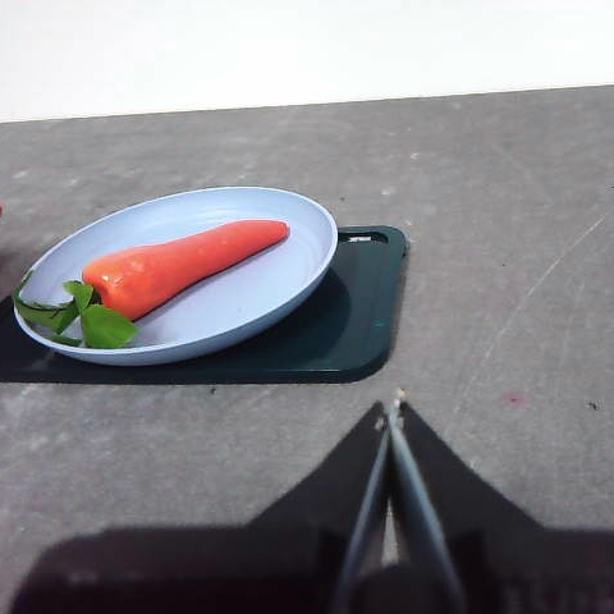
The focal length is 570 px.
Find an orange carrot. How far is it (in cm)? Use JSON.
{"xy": [133, 280], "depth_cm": 33.9}
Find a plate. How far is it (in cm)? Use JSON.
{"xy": [230, 306], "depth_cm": 36.5}
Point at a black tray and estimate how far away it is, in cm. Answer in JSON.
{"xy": [335, 338], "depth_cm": 33.1}
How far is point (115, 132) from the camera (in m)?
0.721
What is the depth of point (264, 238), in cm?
40.9
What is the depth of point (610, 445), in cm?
25.8
